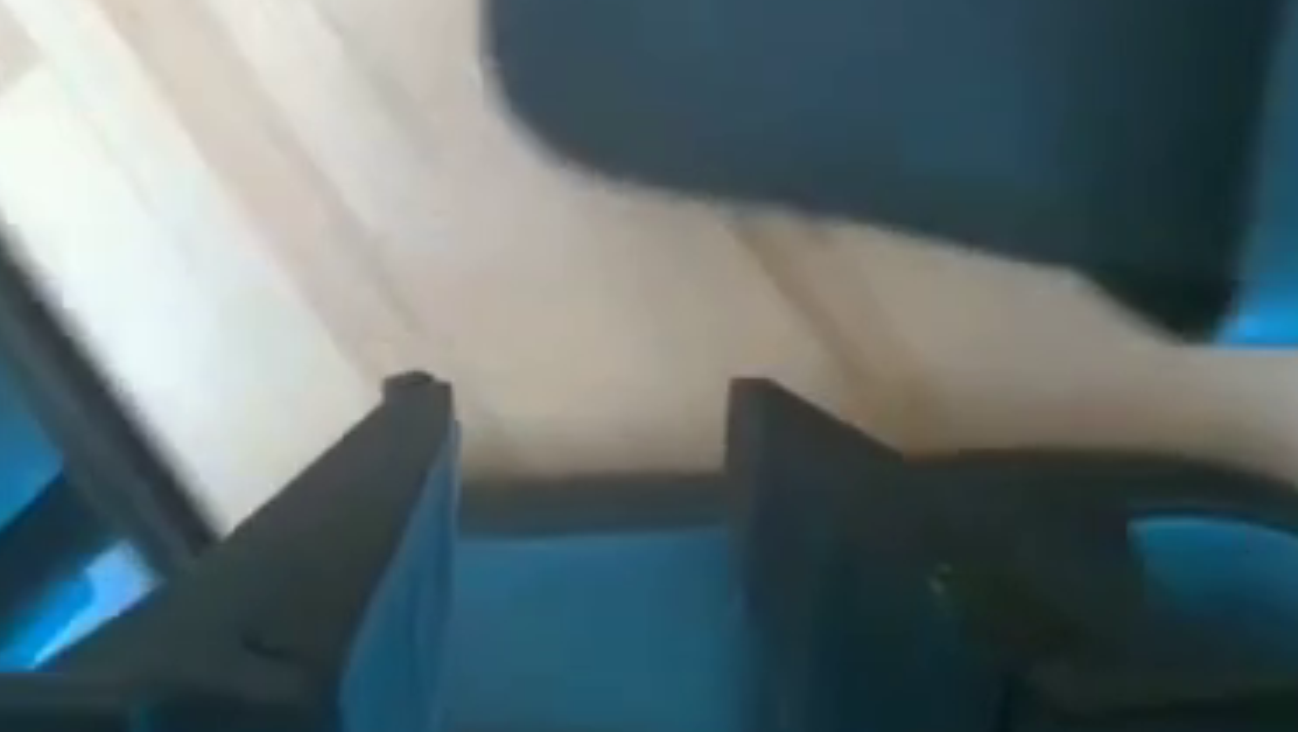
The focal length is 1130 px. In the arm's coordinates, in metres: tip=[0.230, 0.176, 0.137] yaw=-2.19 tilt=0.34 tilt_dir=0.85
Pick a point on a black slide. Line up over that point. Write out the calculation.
Black slide: pixel (596, 572)
Spot straight below the gripper: (785, 135)
Offset right in the picture ≈ -0.035 m
Offset up in the picture ≈ -0.103 m
Picture right, in the arm's axes = (cos(yaw), sin(yaw)) = (cos(-2.19), sin(-2.19)) = (-0.580, -0.814)
Picture up, in the arm's axes = (-sin(yaw), cos(yaw)) = (0.814, -0.580)
Move = offset right × picture right + offset up × picture up = -0.035 × (-0.580, -0.814) + (-0.103) × (0.814, -0.580) = (-0.064, 0.088) m
Goal = tip + move = (0.230, 0.176) + (-0.064, 0.088) = (0.166, 0.264) m
Distance to move = √((-0.064)² + 0.088²) = 0.109 m
Already lined up (within 0.02 m)? 0.109 ≥ 0.02, so no
